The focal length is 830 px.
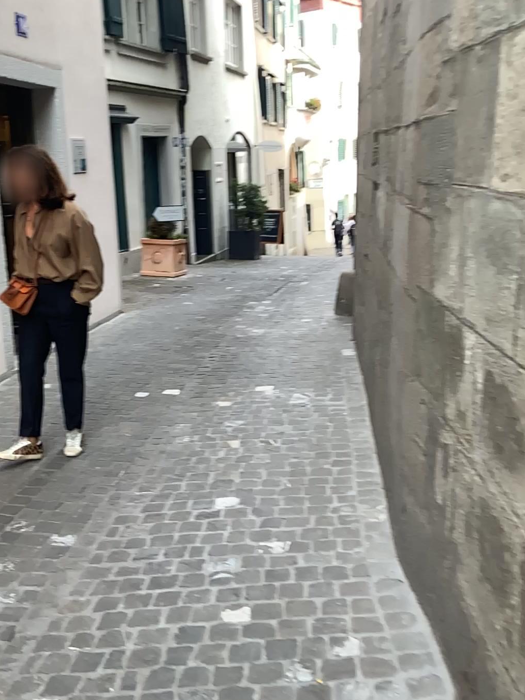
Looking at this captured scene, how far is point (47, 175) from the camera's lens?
4.20 m

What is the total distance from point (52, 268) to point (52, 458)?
97 centimetres

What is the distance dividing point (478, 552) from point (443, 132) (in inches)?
48.6

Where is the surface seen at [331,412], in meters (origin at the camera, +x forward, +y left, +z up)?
(4.95, -0.41, -0.37)

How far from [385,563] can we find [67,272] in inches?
83.2

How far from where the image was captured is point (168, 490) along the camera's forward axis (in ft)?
12.7

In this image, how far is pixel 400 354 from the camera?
2.87 metres

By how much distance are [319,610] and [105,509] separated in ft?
4.20

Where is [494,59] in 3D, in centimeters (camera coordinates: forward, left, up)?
(191, -54, 68)

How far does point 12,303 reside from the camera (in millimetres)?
4189

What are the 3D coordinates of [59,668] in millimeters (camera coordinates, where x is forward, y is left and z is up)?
(2557, 617, -969)

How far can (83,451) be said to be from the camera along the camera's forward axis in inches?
174

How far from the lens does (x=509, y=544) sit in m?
1.83

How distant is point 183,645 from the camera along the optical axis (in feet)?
8.65

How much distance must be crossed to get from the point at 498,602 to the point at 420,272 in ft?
3.70

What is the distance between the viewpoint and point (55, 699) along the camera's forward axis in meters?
2.40

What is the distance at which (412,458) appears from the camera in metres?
2.75
